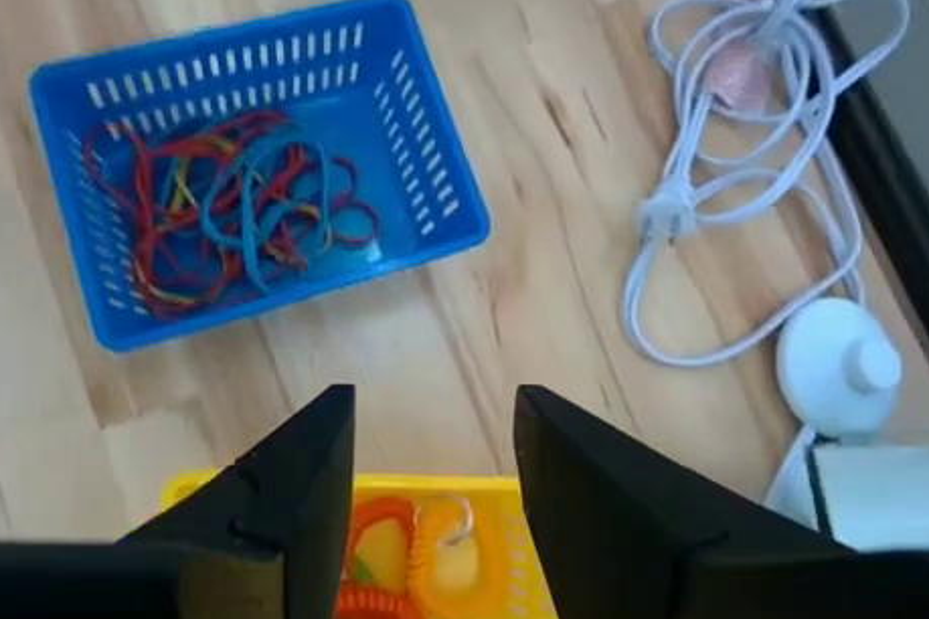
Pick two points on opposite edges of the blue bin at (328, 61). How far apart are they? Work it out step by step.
Real size: about 15.2 cm
Opposite edges: (63, 213), (448, 110)
Size in the image = sqrt((448 - 63)^2 + (213 - 110)^2) = 399 px
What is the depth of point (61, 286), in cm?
28.7
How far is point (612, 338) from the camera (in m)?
0.319
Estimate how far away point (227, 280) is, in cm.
29.0
